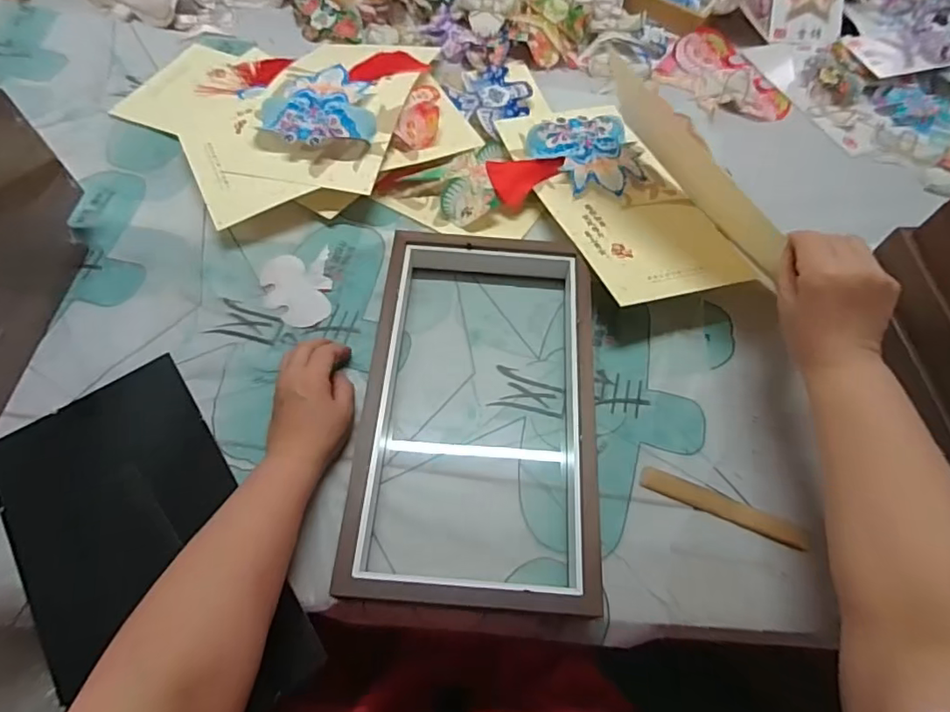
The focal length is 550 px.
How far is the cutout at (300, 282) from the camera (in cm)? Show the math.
Edge pixels: (295, 255), (295, 327)
Real size: about 7.5 cm
Size in the image = 327 - 255 = 72 px
Depth = focal length * real size / size in the image = 550 * 7.5 / 72 = 57.3 cm
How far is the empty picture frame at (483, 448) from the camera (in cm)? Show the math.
Edge pixels: (466, 237), (466, 606)
Real size: about 33.6 cm
Size in the image = 606 - 237 = 369 px
Depth = focal length * real size / size in the image = 550 * 33.6 / 369 = 50.1 cm
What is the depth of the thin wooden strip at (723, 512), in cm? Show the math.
Edge pixels: (641, 472), (807, 541)
Real size: about 15.6 cm
Size in the image = sqrt((807 - 641)^2 + (541 - 472)^2) = 180 px
Depth = focal length * real size / size in the image = 550 * 15.6 / 180 = 47.7 cm
